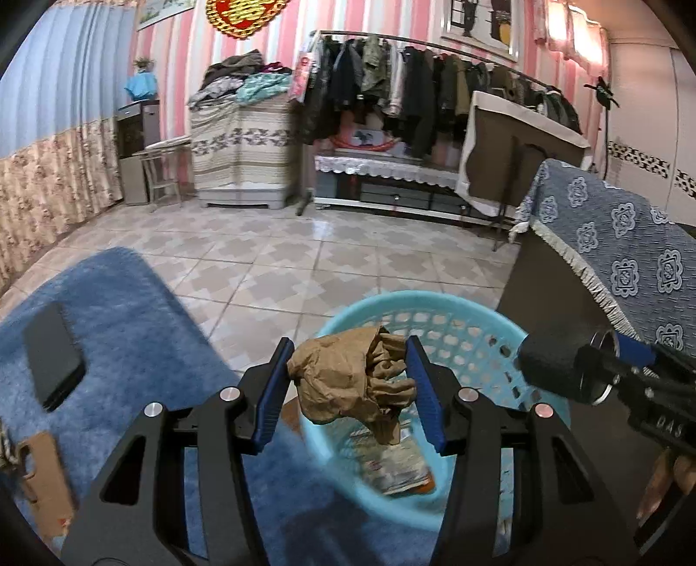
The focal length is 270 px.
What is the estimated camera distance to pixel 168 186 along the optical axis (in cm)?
199.7

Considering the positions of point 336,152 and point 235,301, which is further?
point 336,152

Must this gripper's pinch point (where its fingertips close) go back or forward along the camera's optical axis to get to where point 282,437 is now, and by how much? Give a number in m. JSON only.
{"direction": "forward", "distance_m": 0.036}

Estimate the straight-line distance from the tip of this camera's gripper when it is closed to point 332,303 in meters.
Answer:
0.934

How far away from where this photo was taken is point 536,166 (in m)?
1.394

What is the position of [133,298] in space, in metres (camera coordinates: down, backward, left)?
(0.024, -0.242, 0.252)

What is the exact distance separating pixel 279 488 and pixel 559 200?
794 millimetres

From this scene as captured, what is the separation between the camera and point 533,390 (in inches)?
8.54

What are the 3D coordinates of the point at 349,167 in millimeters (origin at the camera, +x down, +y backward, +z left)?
(-761, -1765, -8)

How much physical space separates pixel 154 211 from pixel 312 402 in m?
2.454

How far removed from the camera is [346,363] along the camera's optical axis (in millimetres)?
100

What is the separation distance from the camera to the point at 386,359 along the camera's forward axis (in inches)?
4.24

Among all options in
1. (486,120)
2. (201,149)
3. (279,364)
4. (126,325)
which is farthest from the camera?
(201,149)

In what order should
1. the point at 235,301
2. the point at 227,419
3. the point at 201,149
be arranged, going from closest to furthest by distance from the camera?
the point at 227,419 < the point at 235,301 < the point at 201,149

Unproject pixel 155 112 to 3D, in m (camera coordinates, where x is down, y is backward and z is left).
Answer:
(-1.572, -1.695, 1.827)

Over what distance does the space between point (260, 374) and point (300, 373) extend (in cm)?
2.0

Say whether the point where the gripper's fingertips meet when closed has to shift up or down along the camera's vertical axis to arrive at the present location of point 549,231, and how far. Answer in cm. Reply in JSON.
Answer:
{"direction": "up", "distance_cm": 15.9}

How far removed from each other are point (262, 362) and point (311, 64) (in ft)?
5.477

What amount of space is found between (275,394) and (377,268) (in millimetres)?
1237

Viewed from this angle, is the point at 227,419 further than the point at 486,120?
No

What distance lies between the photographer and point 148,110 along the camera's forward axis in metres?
1.600

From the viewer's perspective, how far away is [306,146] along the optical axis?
6.060 feet

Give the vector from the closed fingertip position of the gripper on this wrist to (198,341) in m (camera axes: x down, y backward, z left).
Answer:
(0.035, -0.126, 0.163)

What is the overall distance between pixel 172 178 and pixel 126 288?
7.655 feet

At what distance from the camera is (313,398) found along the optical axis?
0.321 ft

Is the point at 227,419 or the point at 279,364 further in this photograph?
the point at 279,364

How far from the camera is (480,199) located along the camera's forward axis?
1.569m
